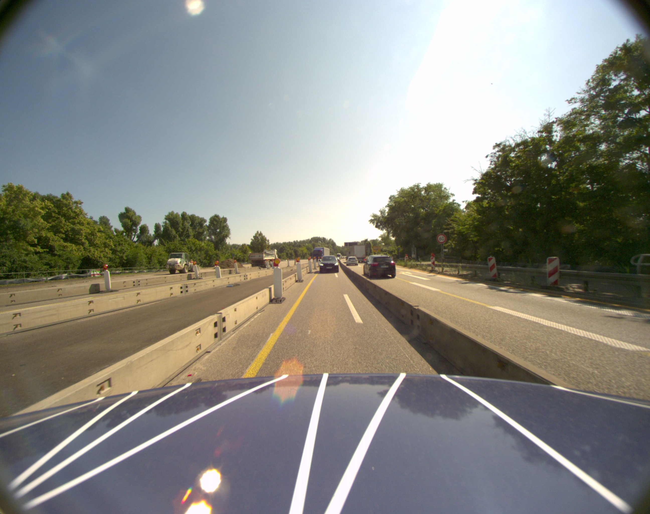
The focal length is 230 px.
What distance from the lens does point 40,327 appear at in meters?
5.83

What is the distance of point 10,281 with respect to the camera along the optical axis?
1880 cm

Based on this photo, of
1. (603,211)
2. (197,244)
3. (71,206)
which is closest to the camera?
(603,211)

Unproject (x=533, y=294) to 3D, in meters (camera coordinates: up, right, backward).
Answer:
(-1.33, 7.95, -8.76)

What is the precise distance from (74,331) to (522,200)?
20.7m

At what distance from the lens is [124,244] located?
121 feet

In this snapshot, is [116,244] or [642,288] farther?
[116,244]

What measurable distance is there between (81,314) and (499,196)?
22474mm

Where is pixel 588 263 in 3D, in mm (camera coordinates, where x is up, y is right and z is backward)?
(-188, 14033, -12229)

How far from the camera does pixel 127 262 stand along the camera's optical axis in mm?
35104

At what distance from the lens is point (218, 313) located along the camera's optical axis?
7.27 m

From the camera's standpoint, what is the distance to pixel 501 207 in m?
17.5

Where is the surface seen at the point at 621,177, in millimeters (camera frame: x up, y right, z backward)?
(3325, 11976, -9267)

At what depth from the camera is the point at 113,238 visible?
115ft

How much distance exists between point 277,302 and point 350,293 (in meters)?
3.69

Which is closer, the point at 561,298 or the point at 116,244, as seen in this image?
the point at 561,298

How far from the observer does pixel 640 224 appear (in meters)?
9.51

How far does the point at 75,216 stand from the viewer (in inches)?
1083

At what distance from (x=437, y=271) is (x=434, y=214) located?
3105 centimetres

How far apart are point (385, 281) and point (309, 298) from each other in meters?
7.20

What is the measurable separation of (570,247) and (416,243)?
32932 mm

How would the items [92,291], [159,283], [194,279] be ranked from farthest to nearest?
[194,279] > [159,283] > [92,291]

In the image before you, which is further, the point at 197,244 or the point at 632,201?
the point at 197,244
